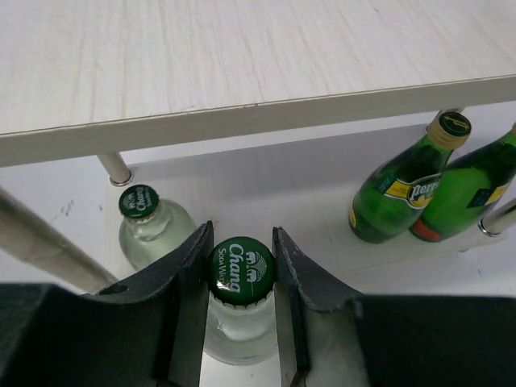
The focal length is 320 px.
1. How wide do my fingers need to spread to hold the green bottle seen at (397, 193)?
50 millimeters
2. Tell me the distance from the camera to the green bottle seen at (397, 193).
297 millimeters
